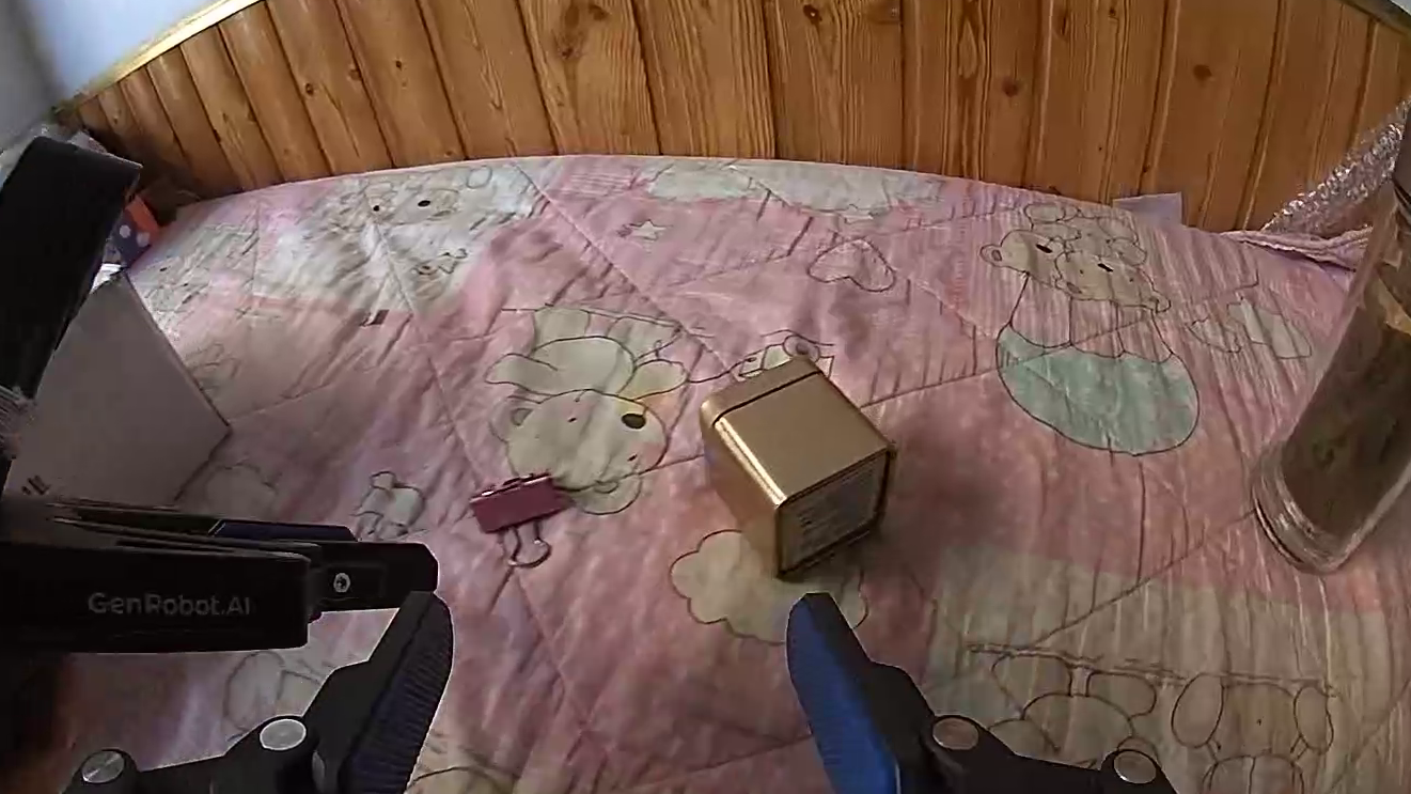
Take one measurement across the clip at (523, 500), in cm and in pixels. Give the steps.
Actual size ≈ 3.5 cm
Edge pixels: (477, 522), (558, 484)
Size in the image = sqrt((558 - 477)^2 + (522 - 484)^2) = 89 px
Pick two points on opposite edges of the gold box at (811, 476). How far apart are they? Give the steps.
Actual size ≈ 6.8 cm
Edge pixels: (746, 379), (855, 542)
Size in the image = sqrt((855 - 746)^2 + (542 - 379)^2) = 196 px
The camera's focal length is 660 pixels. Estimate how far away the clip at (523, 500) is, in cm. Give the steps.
Distance from the camera = focal length * actual size / size in the image = 660 * 3.5 / 89 = 26.0 cm
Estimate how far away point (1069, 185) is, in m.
0.357
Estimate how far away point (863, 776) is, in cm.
7.5
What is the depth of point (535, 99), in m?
0.474
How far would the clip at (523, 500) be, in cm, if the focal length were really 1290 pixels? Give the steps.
Distance from the camera = focal length * actual size / size in the image = 1290 * 3.5 / 89 = 50.7 cm
